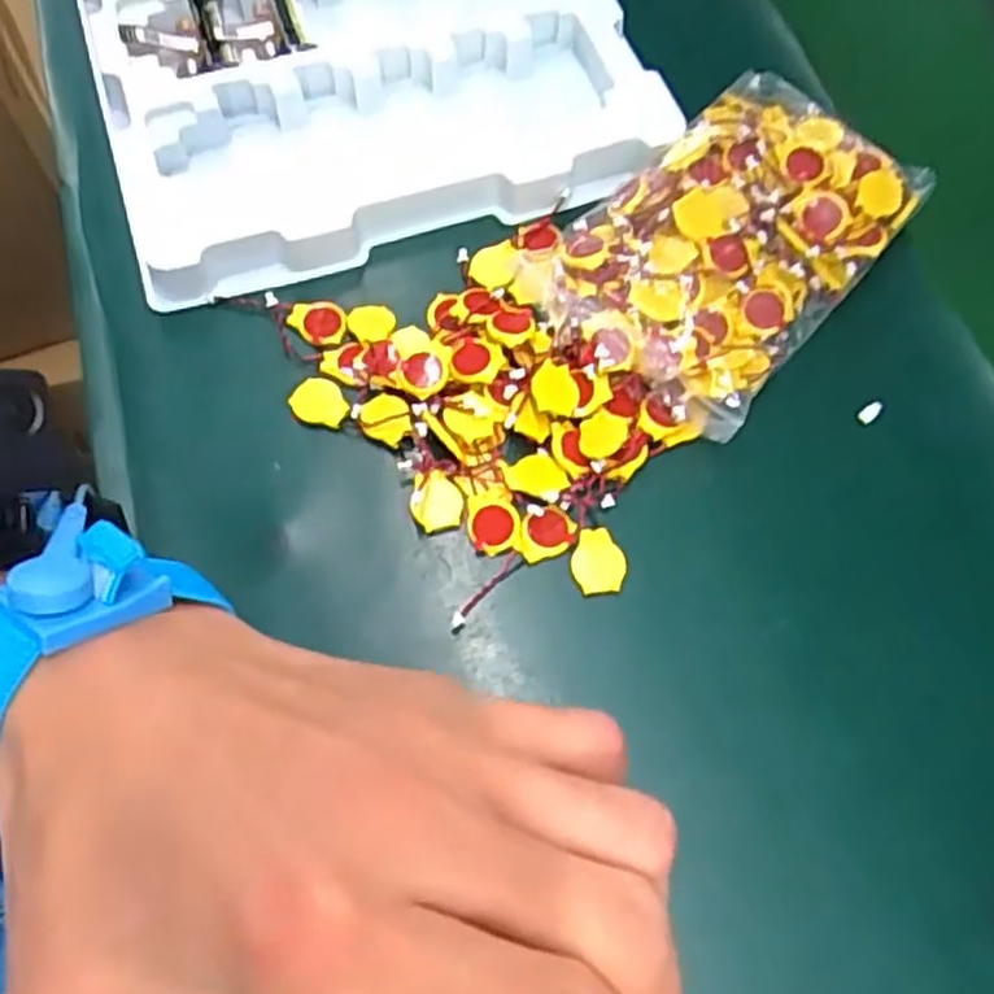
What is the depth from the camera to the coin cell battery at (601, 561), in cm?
33.5
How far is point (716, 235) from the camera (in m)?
0.36
